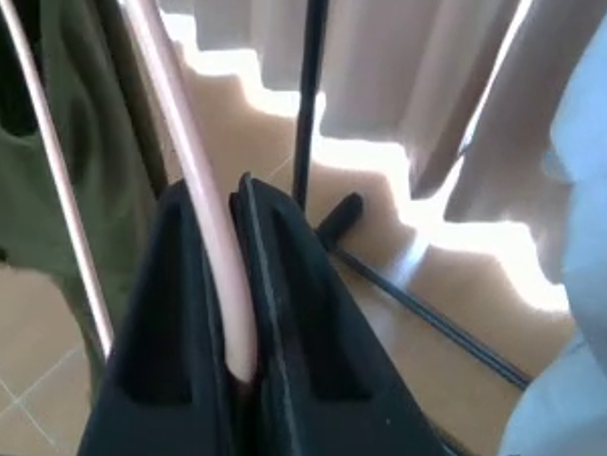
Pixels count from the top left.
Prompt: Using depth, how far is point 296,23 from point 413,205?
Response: 0.382 m

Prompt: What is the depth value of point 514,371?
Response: 1.077 m

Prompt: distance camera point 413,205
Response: 1.212 m

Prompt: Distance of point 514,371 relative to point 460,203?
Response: 0.283 m

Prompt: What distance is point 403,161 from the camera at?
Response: 1.190 m

